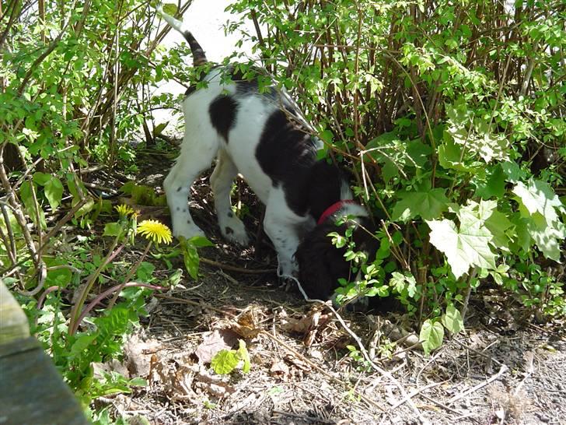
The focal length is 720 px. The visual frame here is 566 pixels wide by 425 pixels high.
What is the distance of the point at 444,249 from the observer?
288 cm

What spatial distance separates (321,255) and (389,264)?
1.79 feet

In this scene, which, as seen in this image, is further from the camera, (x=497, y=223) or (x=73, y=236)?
(x=73, y=236)

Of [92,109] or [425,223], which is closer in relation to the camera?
[425,223]

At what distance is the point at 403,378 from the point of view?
3.13 m

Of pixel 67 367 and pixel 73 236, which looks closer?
pixel 67 367

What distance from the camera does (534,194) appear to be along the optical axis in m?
3.20

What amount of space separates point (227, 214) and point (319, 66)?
1.58m

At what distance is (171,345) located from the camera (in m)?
3.13

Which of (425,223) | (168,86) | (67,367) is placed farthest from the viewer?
(168,86)

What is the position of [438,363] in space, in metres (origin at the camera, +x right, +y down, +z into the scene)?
(0.71, 0.68, 3.28)

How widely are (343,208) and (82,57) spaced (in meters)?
1.64

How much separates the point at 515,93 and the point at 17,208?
2.43 m

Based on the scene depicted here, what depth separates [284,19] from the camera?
3270 mm

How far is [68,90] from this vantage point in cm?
381

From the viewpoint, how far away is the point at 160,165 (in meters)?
5.32

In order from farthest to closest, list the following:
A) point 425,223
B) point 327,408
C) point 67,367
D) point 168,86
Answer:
point 168,86 → point 425,223 → point 327,408 → point 67,367

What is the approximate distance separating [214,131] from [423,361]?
81.3 inches

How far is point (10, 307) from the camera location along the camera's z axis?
3.67 ft

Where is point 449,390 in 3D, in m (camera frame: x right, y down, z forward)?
(0.72, 0.77, 3.12)

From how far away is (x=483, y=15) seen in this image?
3537 mm

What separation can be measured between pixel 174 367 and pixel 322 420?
634 mm

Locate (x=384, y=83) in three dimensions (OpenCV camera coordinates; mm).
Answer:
(538, -682, 3830)
